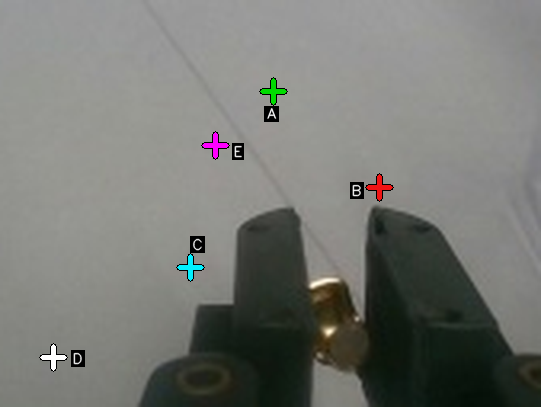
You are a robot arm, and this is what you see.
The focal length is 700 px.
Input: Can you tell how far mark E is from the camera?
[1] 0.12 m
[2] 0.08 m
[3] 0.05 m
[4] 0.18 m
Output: 4
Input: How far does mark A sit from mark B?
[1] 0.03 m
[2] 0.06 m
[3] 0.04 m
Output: 3
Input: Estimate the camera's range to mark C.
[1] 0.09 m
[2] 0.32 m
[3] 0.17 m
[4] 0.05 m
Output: 3
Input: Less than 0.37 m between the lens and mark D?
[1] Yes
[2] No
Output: 1
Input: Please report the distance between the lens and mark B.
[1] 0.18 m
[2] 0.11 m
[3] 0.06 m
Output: 1
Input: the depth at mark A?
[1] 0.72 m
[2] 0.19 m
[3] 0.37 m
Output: 2
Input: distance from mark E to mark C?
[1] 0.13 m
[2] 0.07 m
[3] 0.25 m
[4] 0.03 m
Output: 4
